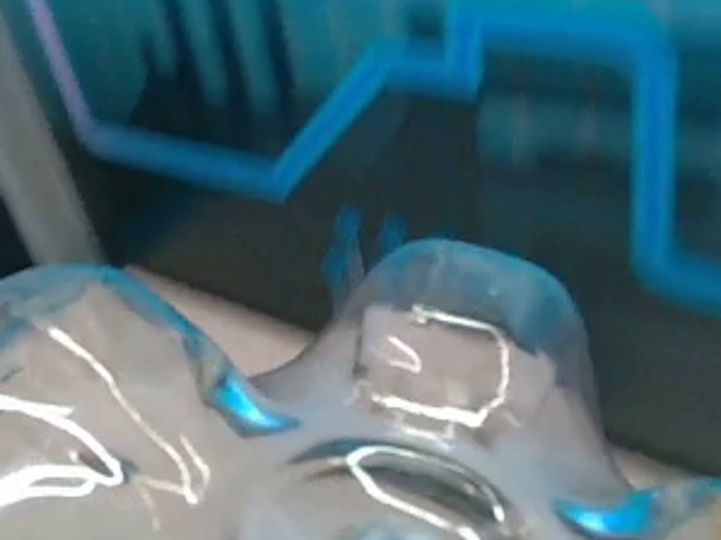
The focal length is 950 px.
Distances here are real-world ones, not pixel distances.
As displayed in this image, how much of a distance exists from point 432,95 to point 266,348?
0.954 feet

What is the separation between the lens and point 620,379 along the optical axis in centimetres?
57.5

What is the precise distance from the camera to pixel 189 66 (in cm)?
64.2

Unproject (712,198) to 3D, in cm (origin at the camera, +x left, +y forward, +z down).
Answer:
(-17.1, 46.8, -3.5)

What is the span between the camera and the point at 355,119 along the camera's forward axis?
1.896ft

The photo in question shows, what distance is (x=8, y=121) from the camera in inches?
30.86

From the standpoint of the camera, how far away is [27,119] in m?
0.789

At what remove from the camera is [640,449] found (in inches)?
23.62

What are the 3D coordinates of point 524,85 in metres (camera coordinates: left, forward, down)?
(-0.084, 0.493, -0.096)

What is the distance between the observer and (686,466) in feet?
1.922

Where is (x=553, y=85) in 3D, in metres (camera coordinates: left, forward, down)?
(-0.097, 0.483, -0.094)

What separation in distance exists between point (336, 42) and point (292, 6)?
0.113ft

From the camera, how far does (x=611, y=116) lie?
1.557 ft

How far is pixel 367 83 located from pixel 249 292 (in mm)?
261

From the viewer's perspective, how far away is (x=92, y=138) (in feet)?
2.519

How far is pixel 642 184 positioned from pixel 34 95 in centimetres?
52.0
